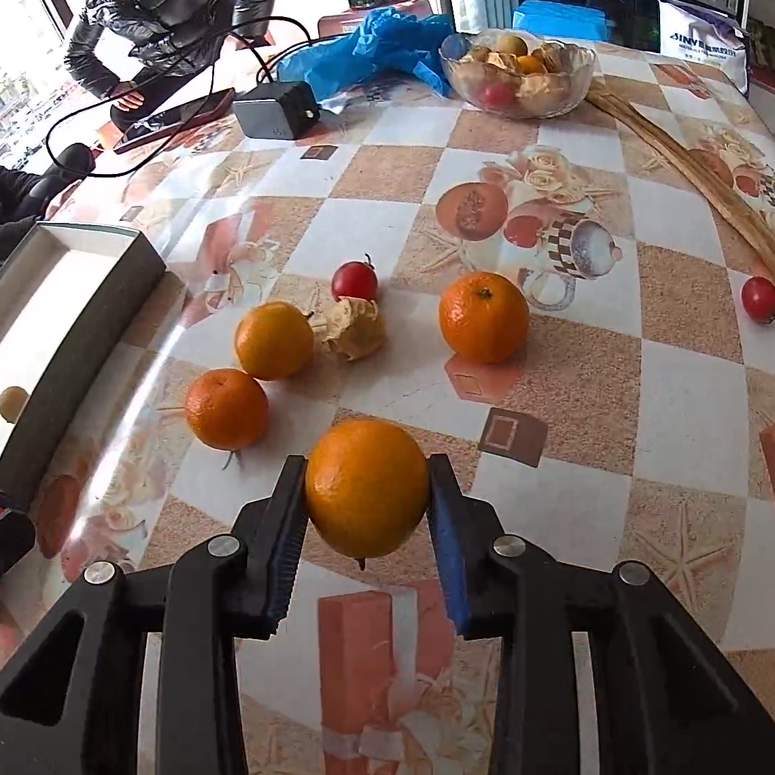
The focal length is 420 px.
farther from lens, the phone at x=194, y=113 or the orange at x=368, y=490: phone
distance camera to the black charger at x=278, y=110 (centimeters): 28.2
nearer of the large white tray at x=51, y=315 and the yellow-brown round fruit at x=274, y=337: yellow-brown round fruit
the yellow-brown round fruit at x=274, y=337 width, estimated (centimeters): 3.4
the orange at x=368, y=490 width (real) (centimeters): 3.1
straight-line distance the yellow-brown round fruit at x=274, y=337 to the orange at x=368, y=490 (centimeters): 9.2
